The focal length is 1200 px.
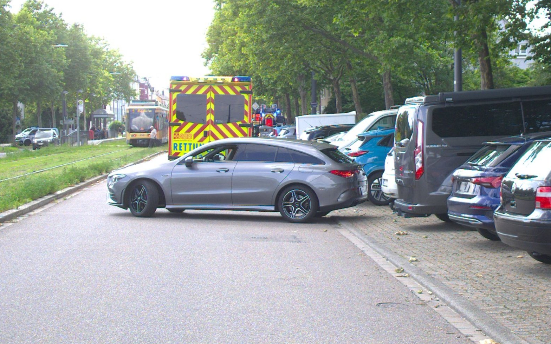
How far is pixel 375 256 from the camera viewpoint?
50.0 ft

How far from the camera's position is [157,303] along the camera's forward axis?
35.2 ft

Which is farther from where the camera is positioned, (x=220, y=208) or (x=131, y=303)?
(x=220, y=208)

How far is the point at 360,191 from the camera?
66.6 feet

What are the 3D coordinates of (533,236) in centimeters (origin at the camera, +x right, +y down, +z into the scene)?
(257, 64, 1195)

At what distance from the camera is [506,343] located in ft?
29.1

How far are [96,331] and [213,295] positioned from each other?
7.25 ft

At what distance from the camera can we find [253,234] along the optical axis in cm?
1795

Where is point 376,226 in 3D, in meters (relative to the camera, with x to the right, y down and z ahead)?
(1.63, 0.87, 19.30)

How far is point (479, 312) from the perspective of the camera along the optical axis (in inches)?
403

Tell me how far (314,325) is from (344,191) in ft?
34.9

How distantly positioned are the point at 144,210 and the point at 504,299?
11326mm

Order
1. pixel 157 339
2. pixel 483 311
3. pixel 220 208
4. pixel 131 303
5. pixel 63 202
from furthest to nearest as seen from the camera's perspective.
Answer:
1. pixel 63 202
2. pixel 220 208
3. pixel 131 303
4. pixel 483 311
5. pixel 157 339

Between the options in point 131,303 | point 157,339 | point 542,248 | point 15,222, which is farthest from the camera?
point 15,222

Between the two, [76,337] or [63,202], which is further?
[63,202]

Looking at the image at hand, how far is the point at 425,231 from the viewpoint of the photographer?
18202mm

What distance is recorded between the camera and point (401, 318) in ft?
33.3

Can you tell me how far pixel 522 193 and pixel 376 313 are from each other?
9.22 ft

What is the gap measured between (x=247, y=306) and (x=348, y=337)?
1.76 meters

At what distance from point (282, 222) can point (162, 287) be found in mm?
8452

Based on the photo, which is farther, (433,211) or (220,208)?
(220,208)

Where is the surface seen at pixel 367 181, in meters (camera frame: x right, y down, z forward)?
(1.57, 0.16, 20.49)

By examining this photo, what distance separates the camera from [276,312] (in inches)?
409
